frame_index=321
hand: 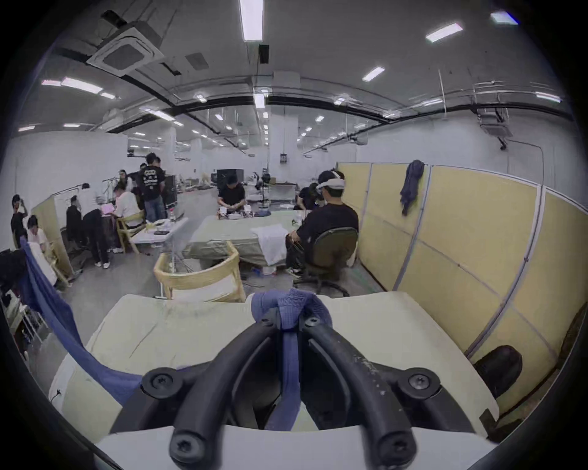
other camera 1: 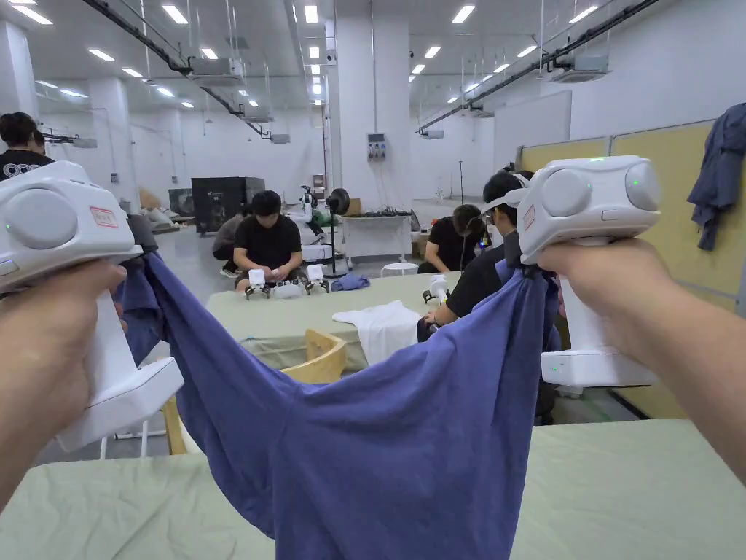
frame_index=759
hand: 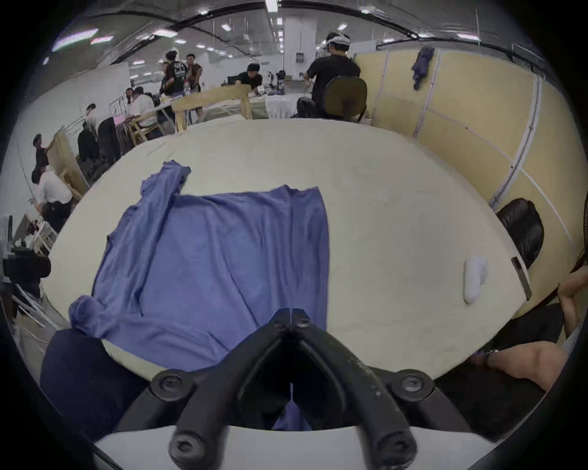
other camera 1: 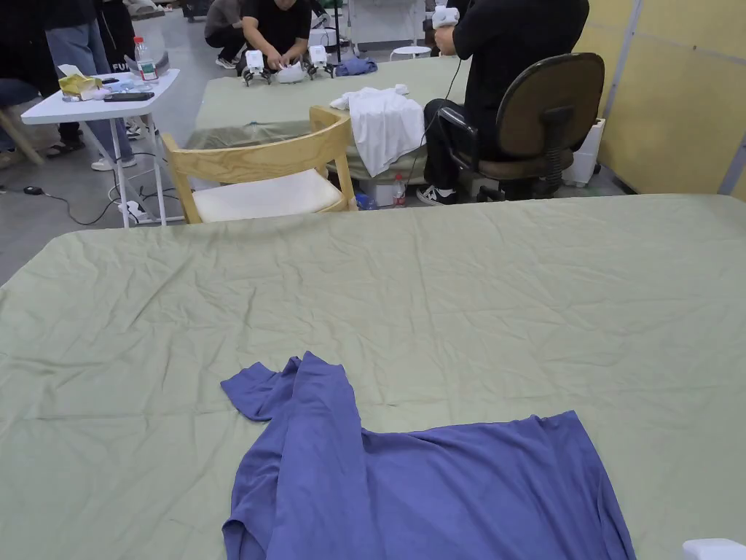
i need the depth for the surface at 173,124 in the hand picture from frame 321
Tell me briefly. Around 15.8 feet.
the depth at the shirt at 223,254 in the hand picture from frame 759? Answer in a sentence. The shirt at 223,254 in the hand picture from frame 759 sits about 0.9 feet away.
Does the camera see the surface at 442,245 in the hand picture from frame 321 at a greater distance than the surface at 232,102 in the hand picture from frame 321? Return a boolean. false
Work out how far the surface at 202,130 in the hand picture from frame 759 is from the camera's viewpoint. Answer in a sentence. The camera is 2.6 feet from the surface at 202,130 in the hand picture from frame 759.
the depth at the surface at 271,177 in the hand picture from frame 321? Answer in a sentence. The depth is 19.2 feet.
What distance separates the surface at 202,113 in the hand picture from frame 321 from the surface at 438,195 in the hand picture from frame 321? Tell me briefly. Straight line: 24.8 feet.
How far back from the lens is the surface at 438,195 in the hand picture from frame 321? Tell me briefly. Somewhere near 3.5 feet.
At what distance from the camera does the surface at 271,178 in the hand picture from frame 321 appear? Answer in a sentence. I'd say 18.5 feet.
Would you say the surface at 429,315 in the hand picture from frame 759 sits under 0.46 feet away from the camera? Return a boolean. false
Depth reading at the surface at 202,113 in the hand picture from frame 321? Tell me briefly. 16.5 feet or so.
